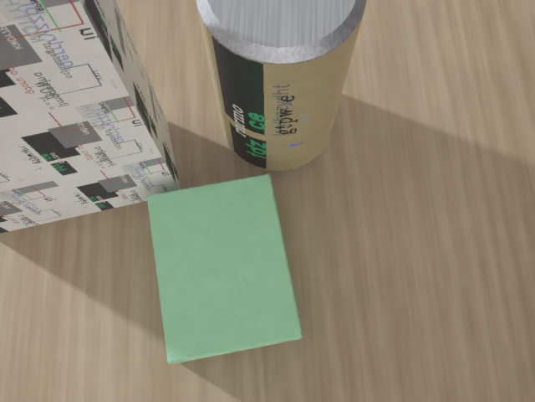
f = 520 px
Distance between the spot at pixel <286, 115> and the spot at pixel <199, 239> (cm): 7.8
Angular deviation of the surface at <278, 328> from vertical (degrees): 90
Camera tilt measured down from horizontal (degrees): 73
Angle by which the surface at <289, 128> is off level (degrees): 90
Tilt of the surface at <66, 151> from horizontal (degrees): 90
